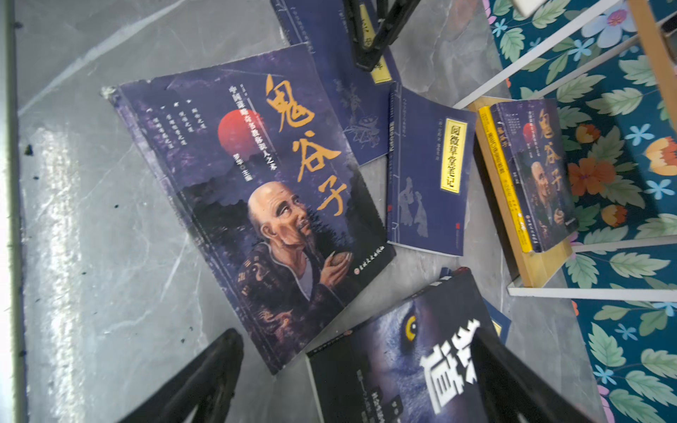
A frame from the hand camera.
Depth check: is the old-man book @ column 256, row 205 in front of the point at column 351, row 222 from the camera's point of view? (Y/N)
Y
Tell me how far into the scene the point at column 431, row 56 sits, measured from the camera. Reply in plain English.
40.0 cm from the camera.
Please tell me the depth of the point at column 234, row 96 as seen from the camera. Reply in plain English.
Roughly 19.1 cm.
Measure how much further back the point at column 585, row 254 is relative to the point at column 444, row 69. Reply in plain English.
Looks like 8.6 cm.
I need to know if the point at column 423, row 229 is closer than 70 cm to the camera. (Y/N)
Y
